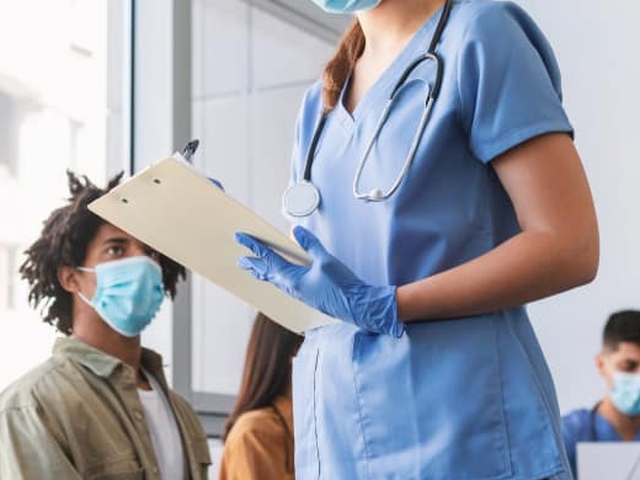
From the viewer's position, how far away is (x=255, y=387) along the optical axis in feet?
10.2

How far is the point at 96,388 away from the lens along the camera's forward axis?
2814mm

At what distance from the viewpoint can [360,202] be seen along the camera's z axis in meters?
1.47

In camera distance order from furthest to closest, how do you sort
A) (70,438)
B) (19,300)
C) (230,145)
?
1. (230,145)
2. (19,300)
3. (70,438)

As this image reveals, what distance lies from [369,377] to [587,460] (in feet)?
9.56

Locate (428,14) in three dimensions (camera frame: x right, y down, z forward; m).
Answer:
(0.12, -0.25, 1.58)

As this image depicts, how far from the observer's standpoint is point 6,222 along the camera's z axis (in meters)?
3.43

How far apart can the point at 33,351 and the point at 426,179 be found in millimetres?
2276

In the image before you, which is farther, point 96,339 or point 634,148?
point 634,148

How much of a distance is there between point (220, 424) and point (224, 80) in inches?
40.7

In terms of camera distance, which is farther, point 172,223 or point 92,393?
point 92,393

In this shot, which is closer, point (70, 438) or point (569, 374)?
point (70, 438)

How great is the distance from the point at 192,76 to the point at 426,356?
2.85 metres

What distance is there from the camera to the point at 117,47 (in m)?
4.01

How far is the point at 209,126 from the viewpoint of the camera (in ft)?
14.0

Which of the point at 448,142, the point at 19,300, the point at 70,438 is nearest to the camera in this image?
the point at 448,142

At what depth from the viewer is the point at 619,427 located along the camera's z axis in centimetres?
456

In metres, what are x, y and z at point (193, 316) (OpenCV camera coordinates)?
(-0.36, 0.22, 4.13)

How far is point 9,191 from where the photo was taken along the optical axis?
3451 mm

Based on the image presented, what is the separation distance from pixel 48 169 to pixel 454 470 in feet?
7.97

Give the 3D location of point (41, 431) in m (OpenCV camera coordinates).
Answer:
(-0.52, 0.36, 2.61)

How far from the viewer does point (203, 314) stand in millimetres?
4184

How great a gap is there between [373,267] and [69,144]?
2.37 m
